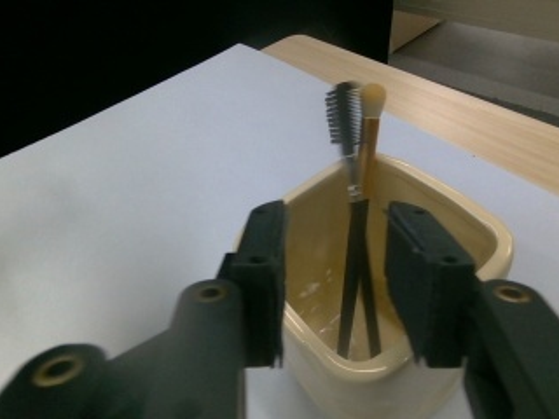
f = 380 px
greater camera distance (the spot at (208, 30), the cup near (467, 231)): The spot at (208, 30)
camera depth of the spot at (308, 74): 45.6 centimetres
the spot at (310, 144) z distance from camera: 36.3 centimetres
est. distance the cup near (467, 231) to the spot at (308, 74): 36.2 centimetres
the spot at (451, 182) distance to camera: 29.1 centimetres
